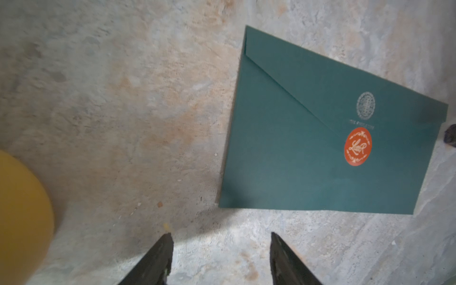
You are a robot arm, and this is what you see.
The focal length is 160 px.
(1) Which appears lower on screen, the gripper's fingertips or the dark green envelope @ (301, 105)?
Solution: the gripper's fingertips
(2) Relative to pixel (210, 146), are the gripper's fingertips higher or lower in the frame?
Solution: lower
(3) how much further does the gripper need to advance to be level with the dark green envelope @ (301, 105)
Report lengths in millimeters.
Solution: 53 mm
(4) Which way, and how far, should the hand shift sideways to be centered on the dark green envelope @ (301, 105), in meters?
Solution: right: 0.057 m
